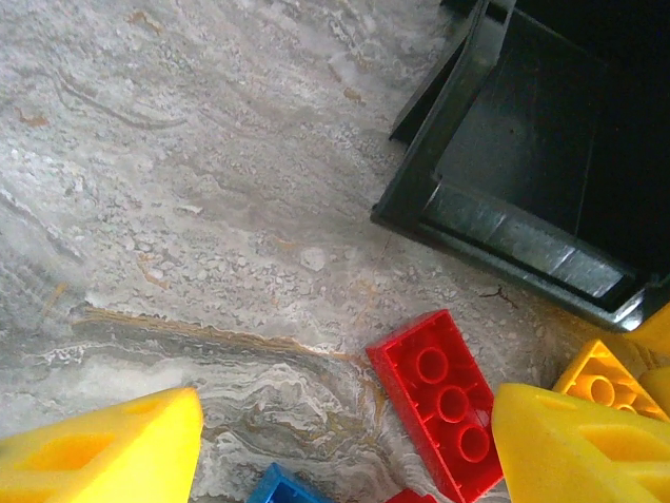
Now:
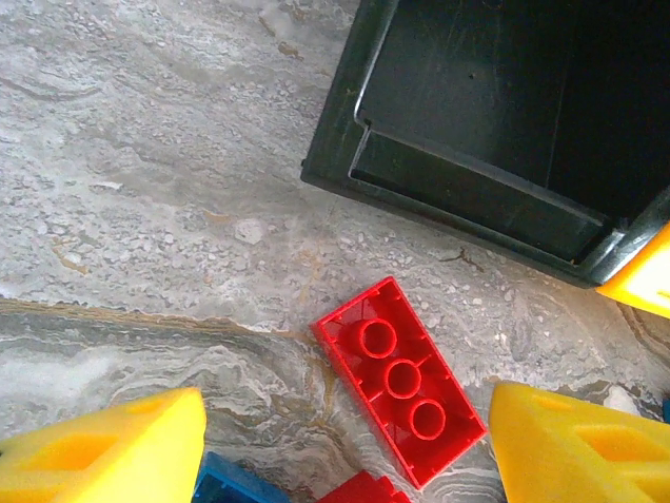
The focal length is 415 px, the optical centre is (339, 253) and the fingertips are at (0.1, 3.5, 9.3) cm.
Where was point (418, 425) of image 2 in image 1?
[465, 448]
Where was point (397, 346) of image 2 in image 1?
[448, 373]
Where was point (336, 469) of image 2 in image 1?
[383, 486]
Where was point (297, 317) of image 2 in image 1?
[353, 341]
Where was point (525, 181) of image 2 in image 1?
[570, 235]
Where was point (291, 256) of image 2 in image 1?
[349, 284]
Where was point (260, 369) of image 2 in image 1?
[318, 387]
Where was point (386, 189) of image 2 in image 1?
[447, 234]
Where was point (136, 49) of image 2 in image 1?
[219, 86]
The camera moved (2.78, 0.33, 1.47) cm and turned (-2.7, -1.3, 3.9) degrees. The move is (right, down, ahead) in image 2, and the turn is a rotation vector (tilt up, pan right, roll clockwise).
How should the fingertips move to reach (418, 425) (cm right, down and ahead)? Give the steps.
In image 1: (465, 448)
Lens distortion: small
With the camera's turn undone = (465, 448) rotated by (2.7, 1.3, -3.9) degrees = (485, 417)
Disparity in x = 485 - 418 = 67 px
Pixels from centre = 485 - 339 = 146 px
Depth = (focal length * move right - pixels from centre * move ahead) / disparity = (415 * 2.78 - 146 * 1.47) / 67 = (1153.7 - 214.62) / 67 = 939.08 / 67 = 14.0 cm
Right of the camera = (x - centre x) * depth / focal length = (418 - 339) * 14.0 / 415 = 2.7 cm
Down from the camera = (y - centre y) * depth / focal length = (425 - 253) * 14.0 / 415 = 5.8 cm
From the fingertips = (right, down, depth) - fingertips = (2.7, 5.8, 14.0) - (0.1, 3.5, 9.3) = (2.6, 2.3, 4.7) cm
Between the fingers? no
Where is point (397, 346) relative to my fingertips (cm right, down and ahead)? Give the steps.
In image 1: (448, 373)
Lens distortion: small
With the camera's turn undone = (448, 373) rotated by (2.7, 1.3, -3.9) degrees = (464, 345)
Disparity in x = 464 - 397 = 67 px
Pixels from centre = 464 - 339 = 125 px
Depth = (focal length * move right - pixels from centre * move ahead) / disparity = (415 * 2.78 - 125 * 1.47) / 67 = (1153.7 - 183.75) / 67 = 969.95 / 67 = 14.5 cm
Right of the camera = (x - centre x) * depth / focal length = (397 - 339) * 14.5 / 415 = 2.0 cm
Down from the camera = (y - centre y) * depth / focal length = (346 - 253) * 14.5 / 415 = 3.2 cm
From the fingertips = (right, down, depth) - fingertips = (2.0, 3.2, 14.5) - (0.1, 3.5, 9.3) = (1.9, -0.3, 5.2) cm
Between the fingers? no
